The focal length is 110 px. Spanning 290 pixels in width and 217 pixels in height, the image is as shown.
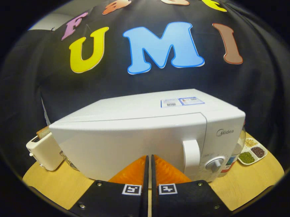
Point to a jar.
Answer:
(233, 155)

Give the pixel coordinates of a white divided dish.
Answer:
(253, 151)

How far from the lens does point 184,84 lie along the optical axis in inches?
17.35

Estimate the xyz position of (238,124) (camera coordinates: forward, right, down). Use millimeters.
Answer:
(109, 130, 24)

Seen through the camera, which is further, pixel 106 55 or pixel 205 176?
pixel 106 55

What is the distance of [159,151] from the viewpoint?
5.42 inches

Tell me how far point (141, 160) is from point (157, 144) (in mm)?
32

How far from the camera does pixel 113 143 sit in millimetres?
142

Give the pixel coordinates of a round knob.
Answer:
[214, 163]

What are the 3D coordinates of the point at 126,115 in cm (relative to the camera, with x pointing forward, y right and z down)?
(16.7, -2.8, 1.1)

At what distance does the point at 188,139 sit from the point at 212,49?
1.642 feet

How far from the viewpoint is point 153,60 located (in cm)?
43.6

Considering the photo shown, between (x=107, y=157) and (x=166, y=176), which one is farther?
(x=107, y=157)

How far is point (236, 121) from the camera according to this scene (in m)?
0.108

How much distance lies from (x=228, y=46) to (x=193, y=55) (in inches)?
8.98

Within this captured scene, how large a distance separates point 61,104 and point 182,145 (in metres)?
0.785

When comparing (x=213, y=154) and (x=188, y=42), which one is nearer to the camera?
(x=213, y=154)

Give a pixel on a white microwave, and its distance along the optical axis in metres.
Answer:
(142, 135), 0.130 metres

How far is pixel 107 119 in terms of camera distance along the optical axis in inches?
6.06

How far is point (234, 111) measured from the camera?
0.114m

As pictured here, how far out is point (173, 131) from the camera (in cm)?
12.3

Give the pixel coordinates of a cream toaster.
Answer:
(44, 151)

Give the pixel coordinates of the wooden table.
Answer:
(252,181)
